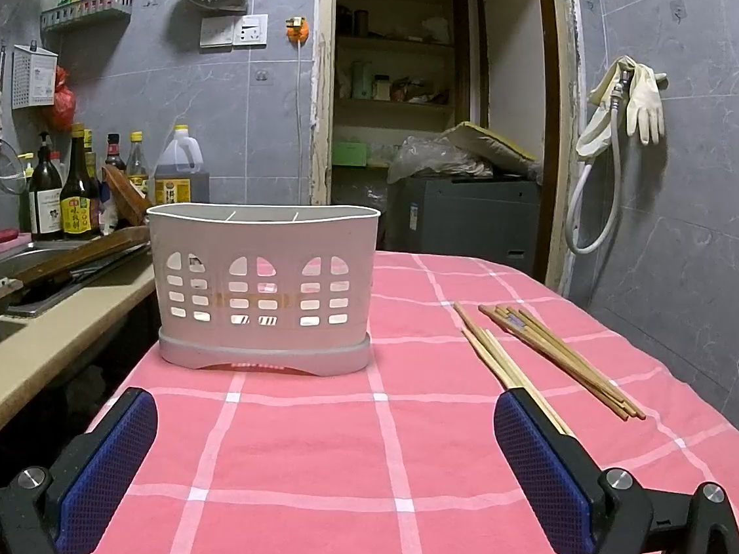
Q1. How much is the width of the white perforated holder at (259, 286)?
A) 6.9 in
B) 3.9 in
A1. A

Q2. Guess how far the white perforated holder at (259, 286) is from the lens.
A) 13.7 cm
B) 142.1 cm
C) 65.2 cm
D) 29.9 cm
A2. D

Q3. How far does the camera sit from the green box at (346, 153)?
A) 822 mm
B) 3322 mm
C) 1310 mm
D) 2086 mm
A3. D

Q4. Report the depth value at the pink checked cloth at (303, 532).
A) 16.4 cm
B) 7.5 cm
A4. A

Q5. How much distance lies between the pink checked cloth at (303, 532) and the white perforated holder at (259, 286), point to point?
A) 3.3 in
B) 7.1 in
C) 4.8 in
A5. B

